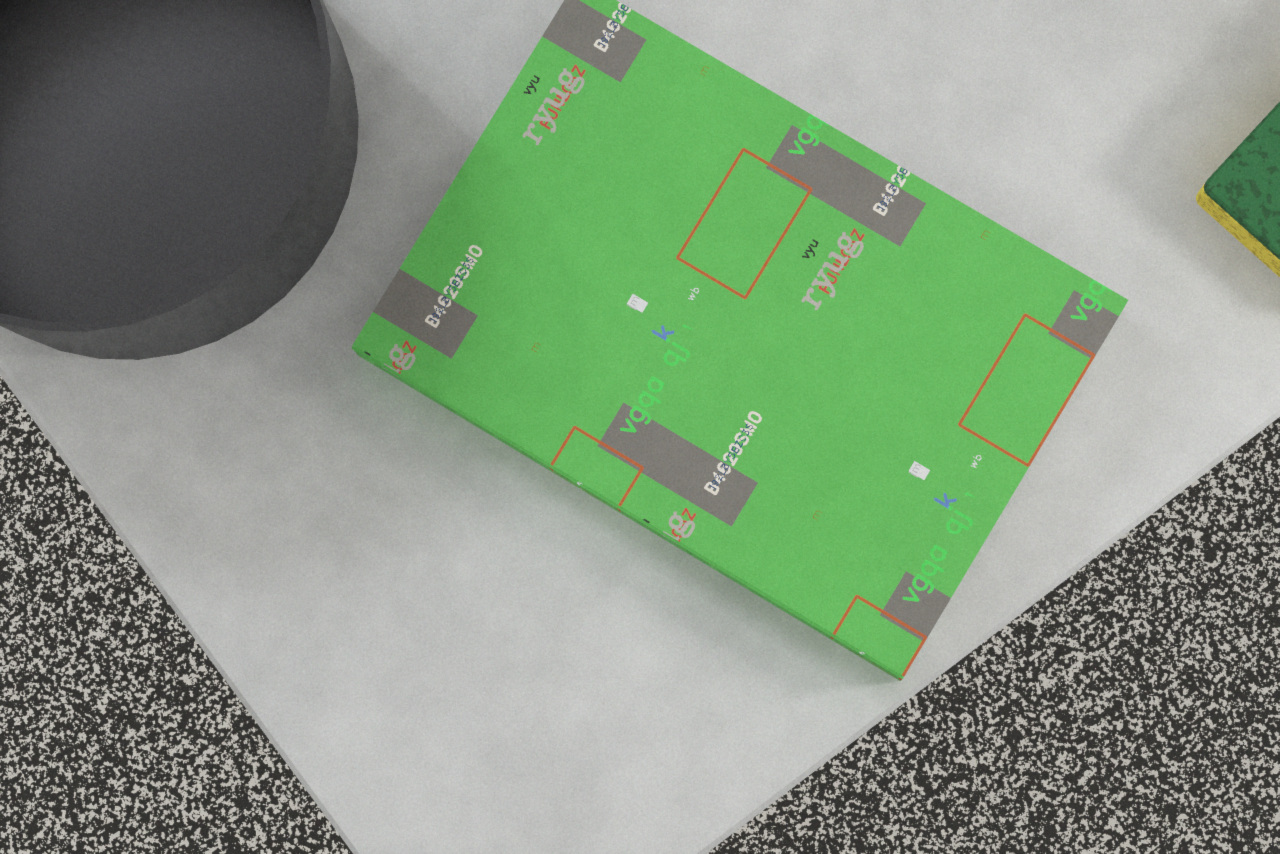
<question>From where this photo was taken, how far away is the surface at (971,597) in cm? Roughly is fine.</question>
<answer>117 cm</answer>
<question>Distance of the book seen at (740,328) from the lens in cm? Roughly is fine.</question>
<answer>116 cm</answer>
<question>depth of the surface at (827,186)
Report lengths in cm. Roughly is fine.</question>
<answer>116 cm</answer>
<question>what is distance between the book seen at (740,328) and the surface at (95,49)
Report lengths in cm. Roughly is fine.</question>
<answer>25 cm</answer>
